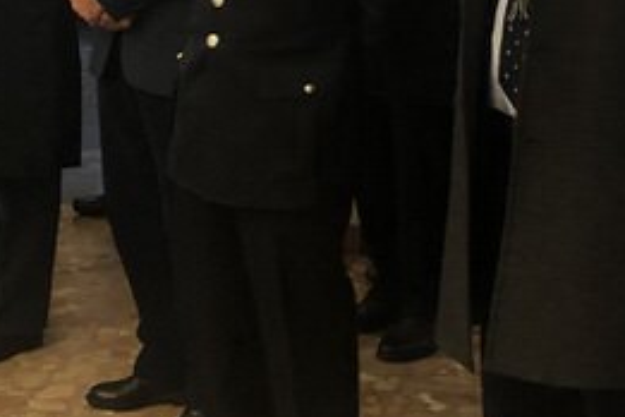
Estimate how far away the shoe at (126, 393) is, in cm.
434.8
